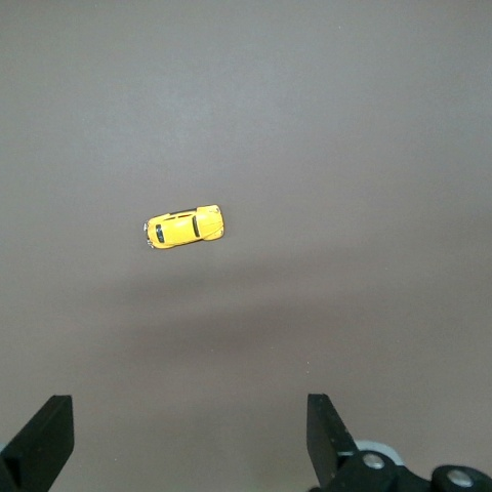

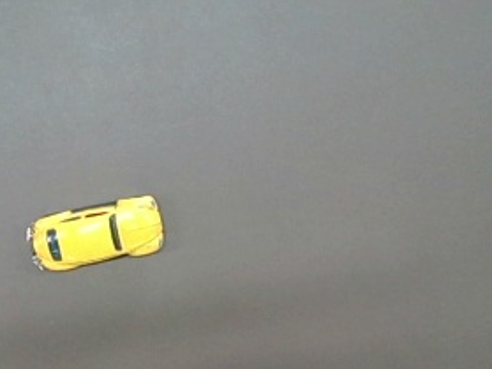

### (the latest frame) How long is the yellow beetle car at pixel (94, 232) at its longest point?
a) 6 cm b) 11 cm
b)

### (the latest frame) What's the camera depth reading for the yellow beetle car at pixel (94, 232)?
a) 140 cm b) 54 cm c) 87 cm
b)

